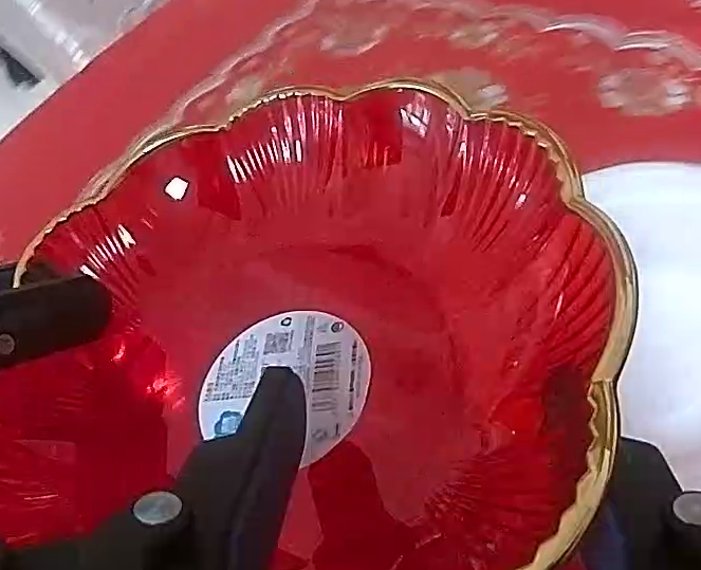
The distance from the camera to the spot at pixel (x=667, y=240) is 22.0 cm.
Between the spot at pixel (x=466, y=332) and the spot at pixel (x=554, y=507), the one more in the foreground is the spot at pixel (x=554, y=507).
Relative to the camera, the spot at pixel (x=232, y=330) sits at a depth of 17.1 cm.
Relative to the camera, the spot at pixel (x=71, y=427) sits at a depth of 16.4 cm.
